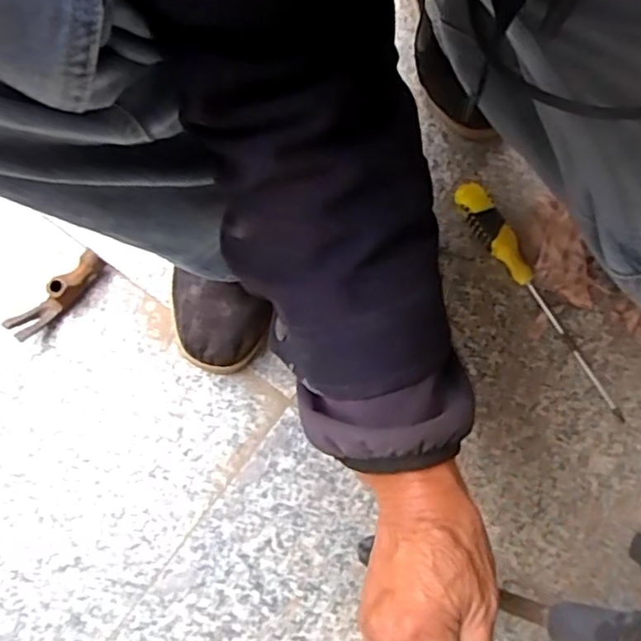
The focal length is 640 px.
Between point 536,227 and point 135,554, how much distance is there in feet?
1.49

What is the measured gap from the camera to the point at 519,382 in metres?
0.57

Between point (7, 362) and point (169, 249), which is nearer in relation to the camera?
point (169, 249)

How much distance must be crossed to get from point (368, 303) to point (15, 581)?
421mm

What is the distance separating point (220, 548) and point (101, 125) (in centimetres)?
37.8

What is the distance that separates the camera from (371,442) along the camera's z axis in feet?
1.05

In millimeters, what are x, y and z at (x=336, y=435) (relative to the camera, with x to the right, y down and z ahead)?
(9, 59, 329)

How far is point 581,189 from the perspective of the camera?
1.504 ft

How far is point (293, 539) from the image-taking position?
0.54 metres

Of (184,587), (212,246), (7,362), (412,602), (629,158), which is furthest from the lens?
(7,362)

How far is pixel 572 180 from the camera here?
1.523 ft

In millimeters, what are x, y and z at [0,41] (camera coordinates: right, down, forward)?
(-103, -90, 208)

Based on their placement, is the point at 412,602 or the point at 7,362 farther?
the point at 7,362

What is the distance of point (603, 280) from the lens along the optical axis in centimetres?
57.2

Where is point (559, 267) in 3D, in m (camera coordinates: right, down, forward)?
(0.216, -0.048, 0.565)

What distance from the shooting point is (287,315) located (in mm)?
325

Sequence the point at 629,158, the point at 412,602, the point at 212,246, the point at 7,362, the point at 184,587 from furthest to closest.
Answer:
the point at 7,362, the point at 184,587, the point at 212,246, the point at 629,158, the point at 412,602

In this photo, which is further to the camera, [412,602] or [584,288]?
[584,288]

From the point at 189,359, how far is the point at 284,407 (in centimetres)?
9.6

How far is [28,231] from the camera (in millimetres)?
623

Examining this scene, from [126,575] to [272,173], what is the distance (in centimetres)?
39.1

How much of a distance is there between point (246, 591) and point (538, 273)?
1.229 ft

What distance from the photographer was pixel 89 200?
35.1 centimetres
